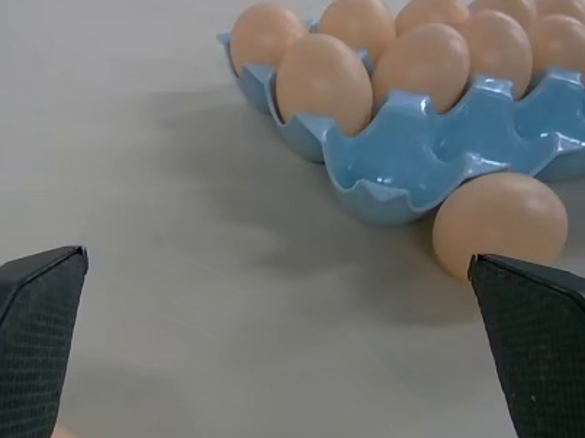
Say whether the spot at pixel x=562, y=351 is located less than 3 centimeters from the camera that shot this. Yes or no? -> No.
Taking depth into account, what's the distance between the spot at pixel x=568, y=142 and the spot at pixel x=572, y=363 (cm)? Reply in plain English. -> Around 18 centimeters, point to point.
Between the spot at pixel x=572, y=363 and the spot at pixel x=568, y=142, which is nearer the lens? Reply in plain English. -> Pretty sure it's the spot at pixel x=572, y=363.
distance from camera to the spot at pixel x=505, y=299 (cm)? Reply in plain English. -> Estimated at 9 centimeters.
